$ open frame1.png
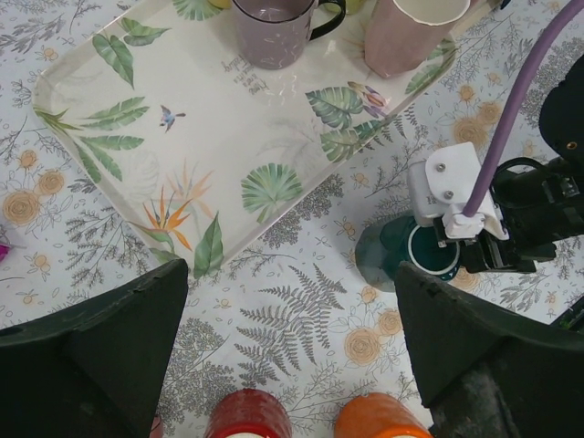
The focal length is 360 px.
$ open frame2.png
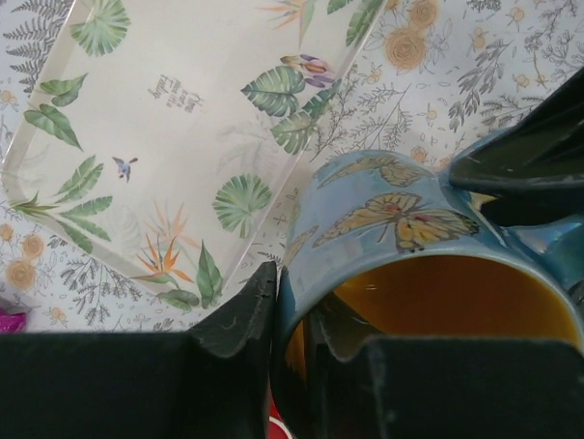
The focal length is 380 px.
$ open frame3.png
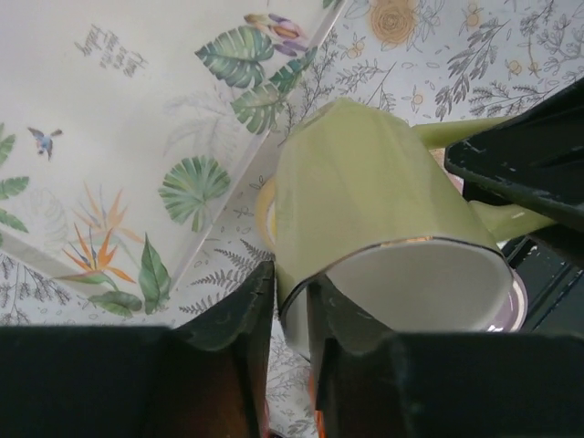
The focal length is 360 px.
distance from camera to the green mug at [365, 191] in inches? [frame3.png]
4.7
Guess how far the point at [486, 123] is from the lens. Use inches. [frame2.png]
16.0
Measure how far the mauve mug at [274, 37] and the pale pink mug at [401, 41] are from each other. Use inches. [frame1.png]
5.2
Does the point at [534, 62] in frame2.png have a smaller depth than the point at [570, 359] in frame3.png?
no
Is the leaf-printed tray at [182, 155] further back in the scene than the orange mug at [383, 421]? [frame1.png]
yes
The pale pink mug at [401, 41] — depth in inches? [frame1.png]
14.2
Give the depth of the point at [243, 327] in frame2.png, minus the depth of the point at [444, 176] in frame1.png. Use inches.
-5.9
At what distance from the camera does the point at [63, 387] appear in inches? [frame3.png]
1.2
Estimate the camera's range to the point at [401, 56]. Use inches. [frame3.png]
13.3
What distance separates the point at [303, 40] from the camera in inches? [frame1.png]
15.8
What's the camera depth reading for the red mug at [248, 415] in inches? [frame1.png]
12.4
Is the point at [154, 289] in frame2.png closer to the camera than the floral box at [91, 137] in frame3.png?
no
